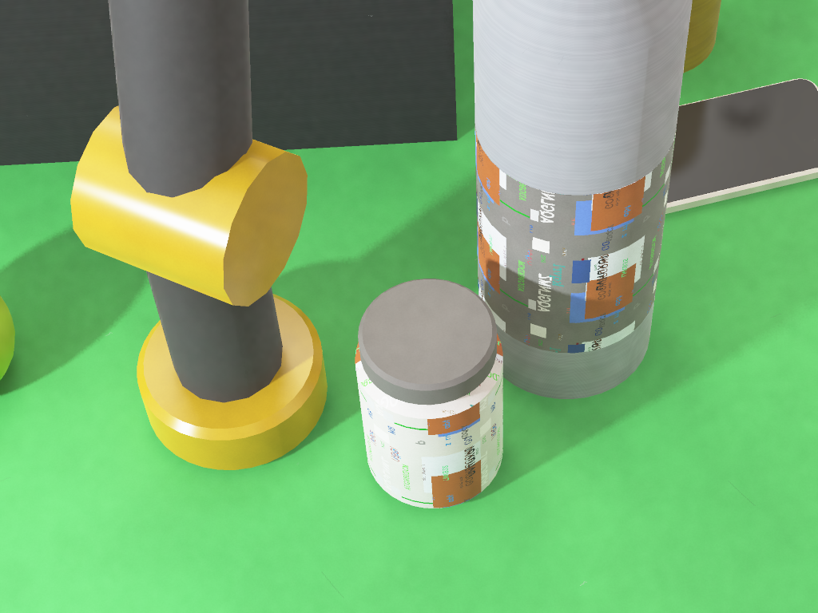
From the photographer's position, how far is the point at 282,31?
831 millimetres

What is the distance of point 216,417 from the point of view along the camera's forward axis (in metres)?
0.753

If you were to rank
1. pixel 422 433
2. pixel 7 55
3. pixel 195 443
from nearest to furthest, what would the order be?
1. pixel 422 433
2. pixel 195 443
3. pixel 7 55

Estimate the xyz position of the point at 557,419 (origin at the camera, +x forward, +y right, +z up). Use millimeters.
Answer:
(785, 74, -56)

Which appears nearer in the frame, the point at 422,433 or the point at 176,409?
the point at 422,433

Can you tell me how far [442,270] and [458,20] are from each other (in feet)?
0.637

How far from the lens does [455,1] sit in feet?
3.190

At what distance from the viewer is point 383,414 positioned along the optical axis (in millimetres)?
698

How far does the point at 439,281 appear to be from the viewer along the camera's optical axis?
27.91 inches

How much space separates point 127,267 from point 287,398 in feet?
0.497

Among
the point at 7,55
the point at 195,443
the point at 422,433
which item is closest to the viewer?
the point at 422,433

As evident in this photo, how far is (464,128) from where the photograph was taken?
2.976 ft

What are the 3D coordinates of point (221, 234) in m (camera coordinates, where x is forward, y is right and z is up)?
(0.640, -0.076, 0.029)

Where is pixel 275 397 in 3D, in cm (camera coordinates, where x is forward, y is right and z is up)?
(75.8, -6.4, -4.4)

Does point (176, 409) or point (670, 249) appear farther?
point (670, 249)

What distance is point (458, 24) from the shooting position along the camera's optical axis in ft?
3.149

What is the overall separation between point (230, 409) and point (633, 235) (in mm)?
209

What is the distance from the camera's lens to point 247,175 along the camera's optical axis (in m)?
0.644

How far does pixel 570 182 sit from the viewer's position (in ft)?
2.172

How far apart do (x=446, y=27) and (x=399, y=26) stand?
25 mm

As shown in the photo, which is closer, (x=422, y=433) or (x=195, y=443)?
(x=422, y=433)

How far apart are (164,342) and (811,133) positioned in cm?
37.6

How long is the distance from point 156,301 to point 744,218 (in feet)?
1.081
